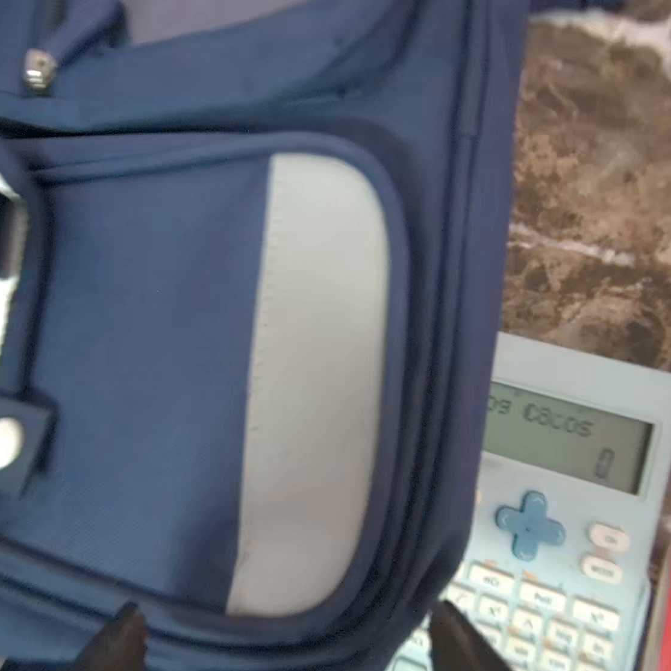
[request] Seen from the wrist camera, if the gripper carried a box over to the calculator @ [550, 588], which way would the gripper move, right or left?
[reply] Right
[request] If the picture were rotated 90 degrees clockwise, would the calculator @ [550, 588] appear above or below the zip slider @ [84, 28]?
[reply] Below
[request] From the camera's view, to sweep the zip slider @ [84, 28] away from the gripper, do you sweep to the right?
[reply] No
